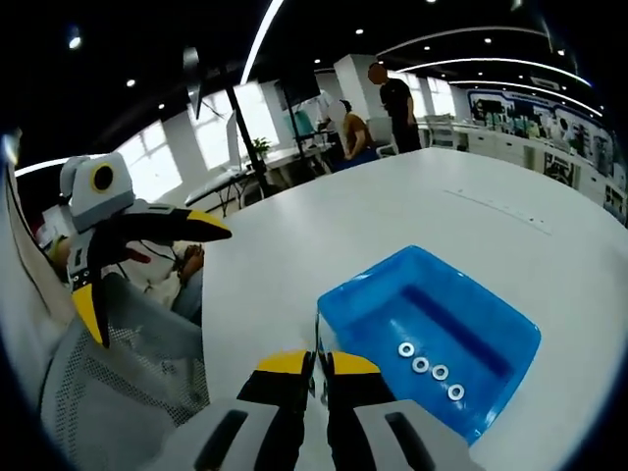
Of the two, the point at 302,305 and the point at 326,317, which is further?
the point at 302,305

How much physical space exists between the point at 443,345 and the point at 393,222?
0.811 ft

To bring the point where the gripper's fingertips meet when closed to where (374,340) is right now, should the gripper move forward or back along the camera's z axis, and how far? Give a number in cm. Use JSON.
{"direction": "forward", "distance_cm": 5.3}

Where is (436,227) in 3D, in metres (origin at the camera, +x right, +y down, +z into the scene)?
(0.202, -0.041, 0.308)

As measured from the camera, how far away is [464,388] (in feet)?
0.358

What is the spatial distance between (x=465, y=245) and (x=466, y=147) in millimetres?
2731

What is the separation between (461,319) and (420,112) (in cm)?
603.7

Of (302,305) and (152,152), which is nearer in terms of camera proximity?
(302,305)

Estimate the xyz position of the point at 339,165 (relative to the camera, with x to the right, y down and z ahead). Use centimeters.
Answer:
(22.8, -88.1, 199.4)

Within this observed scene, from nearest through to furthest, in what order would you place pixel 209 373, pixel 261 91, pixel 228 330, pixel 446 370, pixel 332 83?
pixel 446 370 < pixel 209 373 < pixel 228 330 < pixel 261 91 < pixel 332 83

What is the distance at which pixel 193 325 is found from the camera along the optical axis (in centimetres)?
24.7

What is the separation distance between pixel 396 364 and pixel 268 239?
335mm

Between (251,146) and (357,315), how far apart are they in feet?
2.710

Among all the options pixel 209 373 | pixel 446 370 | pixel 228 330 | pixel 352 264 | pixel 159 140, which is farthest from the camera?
pixel 159 140

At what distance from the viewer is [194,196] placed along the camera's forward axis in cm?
64.2

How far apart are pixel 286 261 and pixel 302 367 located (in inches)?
10.27

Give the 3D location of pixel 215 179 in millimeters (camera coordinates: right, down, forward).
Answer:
(-483, -343, 861)

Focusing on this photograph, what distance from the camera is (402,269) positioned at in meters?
0.204

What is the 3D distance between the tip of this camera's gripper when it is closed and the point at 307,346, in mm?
79

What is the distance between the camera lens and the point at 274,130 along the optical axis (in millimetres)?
3780

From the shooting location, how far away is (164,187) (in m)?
3.269

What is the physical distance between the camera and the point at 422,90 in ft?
12.606

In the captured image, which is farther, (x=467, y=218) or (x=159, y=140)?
(x=159, y=140)

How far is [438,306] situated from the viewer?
18.1cm

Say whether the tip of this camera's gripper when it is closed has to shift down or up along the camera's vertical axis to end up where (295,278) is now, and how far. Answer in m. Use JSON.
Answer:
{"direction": "up", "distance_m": 0.023}

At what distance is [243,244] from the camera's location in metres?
0.429

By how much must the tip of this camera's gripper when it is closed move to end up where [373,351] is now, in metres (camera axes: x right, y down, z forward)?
(0.048, 0.031, 0.044)
